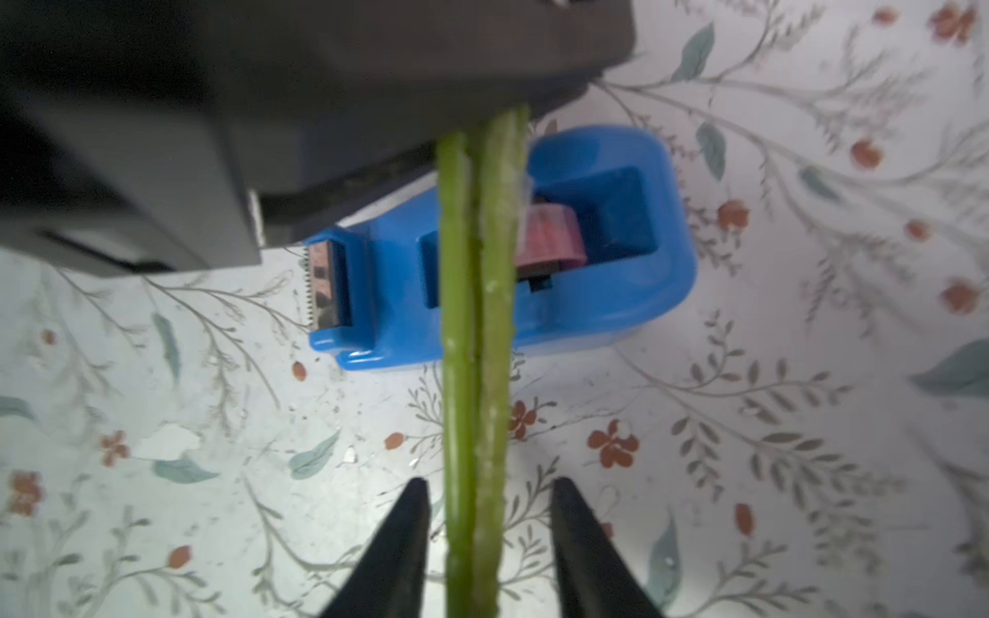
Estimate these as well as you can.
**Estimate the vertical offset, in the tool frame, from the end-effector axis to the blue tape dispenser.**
up by 5.0cm

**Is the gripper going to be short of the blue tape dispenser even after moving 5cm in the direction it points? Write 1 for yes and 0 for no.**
0

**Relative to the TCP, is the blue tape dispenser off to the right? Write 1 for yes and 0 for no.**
1

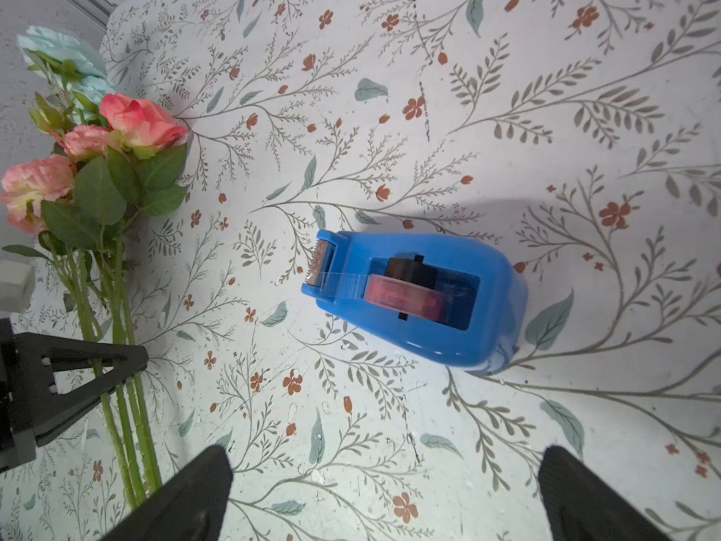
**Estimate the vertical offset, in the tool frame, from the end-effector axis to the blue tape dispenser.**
up by 2.0cm

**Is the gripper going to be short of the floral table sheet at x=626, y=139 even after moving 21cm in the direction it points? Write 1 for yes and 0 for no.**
0

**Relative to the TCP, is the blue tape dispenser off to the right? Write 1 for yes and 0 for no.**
1

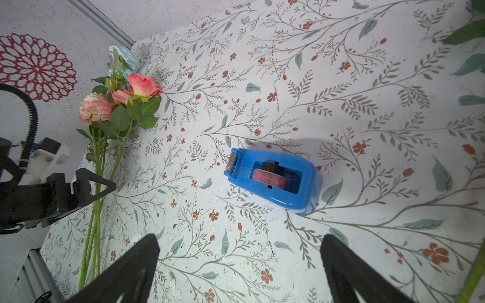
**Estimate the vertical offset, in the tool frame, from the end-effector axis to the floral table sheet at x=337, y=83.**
up by 5.7cm

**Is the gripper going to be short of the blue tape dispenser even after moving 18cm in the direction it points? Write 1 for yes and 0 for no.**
0

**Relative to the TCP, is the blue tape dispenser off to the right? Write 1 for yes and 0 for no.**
1

